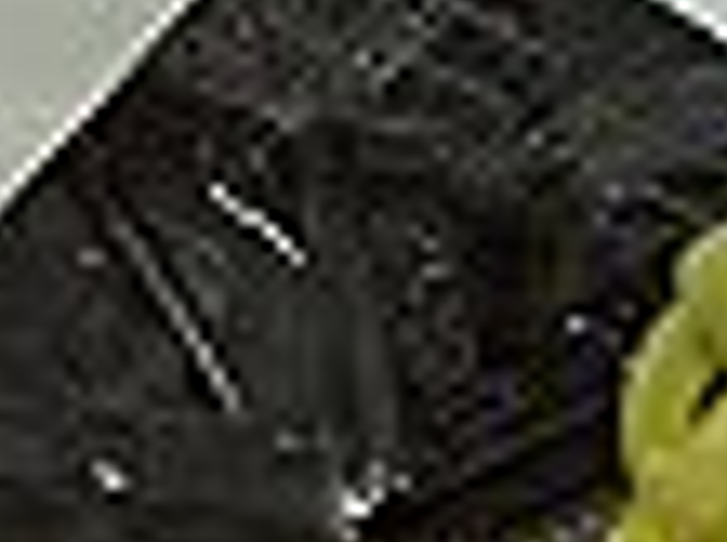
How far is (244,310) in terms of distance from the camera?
3.792ft

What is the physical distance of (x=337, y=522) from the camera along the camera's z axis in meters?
1.09

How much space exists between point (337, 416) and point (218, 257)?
0.19 m

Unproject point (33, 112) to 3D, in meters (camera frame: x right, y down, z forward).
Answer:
(-0.116, -0.055, 0.417)

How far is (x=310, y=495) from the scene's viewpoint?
3.573ft

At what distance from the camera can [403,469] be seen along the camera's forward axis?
3.574 ft

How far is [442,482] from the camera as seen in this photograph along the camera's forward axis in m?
1.05

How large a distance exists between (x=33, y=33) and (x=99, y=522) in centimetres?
61.7

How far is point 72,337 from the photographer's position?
1005 mm

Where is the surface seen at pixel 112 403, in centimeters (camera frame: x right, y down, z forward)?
(-21.0, 11.1, 99.6)

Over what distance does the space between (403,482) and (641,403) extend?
91.9 cm

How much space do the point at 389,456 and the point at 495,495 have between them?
4.77 inches

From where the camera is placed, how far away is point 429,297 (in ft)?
3.80

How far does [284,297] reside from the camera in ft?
3.94

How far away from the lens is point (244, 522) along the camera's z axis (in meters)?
1.02

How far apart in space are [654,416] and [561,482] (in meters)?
0.82

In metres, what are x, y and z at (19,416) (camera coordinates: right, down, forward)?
(-0.270, 0.114, 0.931)
